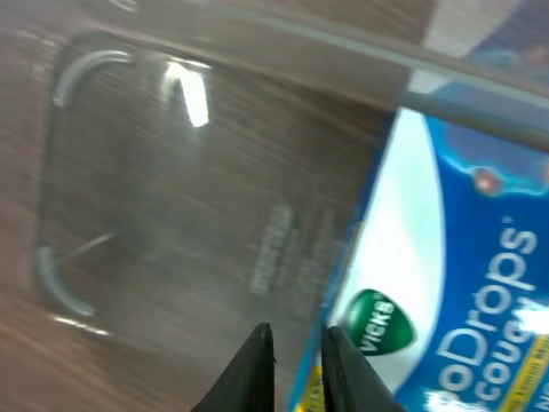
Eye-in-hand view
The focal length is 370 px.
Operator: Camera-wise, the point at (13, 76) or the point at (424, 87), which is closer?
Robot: point at (424, 87)
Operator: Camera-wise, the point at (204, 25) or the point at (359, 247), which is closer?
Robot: point at (359, 247)
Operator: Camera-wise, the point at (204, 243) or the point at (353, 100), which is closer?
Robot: point at (353, 100)
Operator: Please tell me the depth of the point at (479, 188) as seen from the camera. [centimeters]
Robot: 8
